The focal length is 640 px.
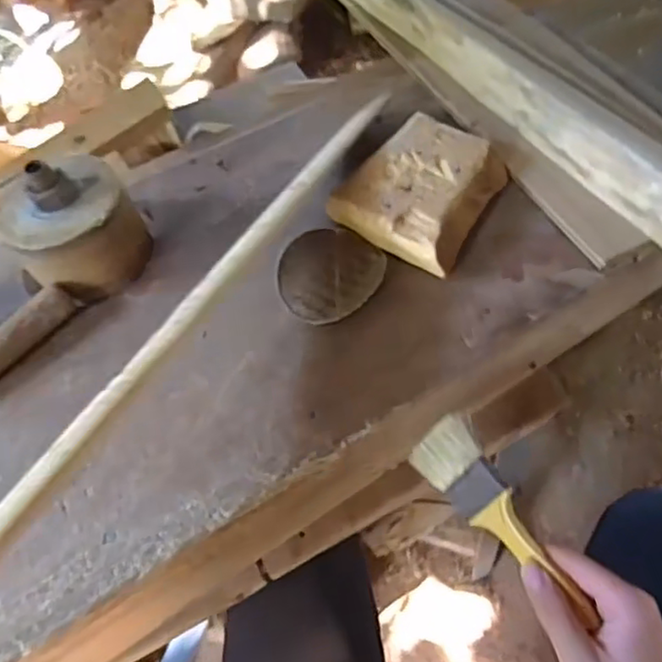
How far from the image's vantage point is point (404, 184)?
0.525 metres

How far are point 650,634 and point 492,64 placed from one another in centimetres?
46.7

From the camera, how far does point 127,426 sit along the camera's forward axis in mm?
486

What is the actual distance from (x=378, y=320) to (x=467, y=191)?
13.2 centimetres

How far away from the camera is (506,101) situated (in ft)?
1.862

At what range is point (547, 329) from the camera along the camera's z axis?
1.657ft

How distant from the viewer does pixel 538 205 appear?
0.530 m

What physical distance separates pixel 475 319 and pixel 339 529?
0.203 m

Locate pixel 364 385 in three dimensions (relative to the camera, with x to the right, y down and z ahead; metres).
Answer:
(0.025, 0.039, 0.479)

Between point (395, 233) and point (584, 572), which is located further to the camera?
point (395, 233)

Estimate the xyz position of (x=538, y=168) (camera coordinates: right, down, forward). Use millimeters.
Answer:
(183, -143, 547)

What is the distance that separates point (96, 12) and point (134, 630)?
2251mm

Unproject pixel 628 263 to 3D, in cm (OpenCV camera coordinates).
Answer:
(24.5, -5.6, 51.3)

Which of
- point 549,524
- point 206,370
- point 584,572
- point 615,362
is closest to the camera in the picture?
point 584,572

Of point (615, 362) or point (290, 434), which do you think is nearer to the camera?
point (290, 434)

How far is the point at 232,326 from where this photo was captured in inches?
20.24

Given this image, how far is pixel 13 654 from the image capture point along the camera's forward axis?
0.425 m

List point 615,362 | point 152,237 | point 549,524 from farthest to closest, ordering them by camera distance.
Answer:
1. point 615,362
2. point 549,524
3. point 152,237

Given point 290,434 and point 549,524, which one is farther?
point 549,524

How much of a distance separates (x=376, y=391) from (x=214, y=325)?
0.462 feet

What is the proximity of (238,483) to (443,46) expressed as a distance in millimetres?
454

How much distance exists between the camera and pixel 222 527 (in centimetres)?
44.8

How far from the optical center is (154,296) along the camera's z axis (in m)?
0.554
